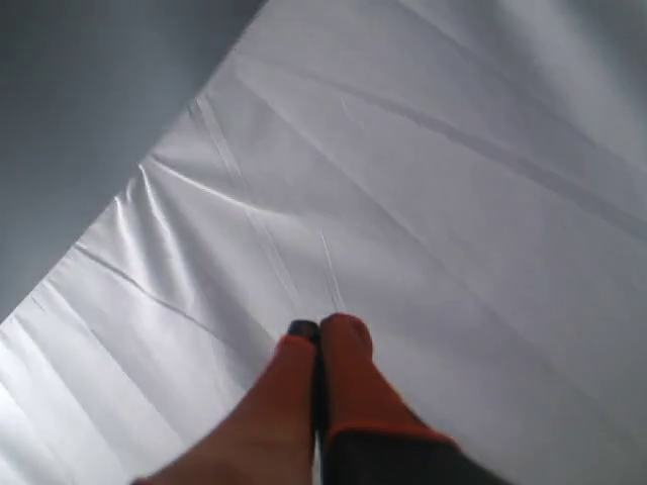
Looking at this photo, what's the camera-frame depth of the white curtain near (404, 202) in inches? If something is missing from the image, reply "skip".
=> Approximately 14.0 in.
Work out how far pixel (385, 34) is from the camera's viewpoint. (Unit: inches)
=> Approximately 14.4 in.
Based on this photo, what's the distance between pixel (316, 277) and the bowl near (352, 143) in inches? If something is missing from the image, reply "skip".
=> skip
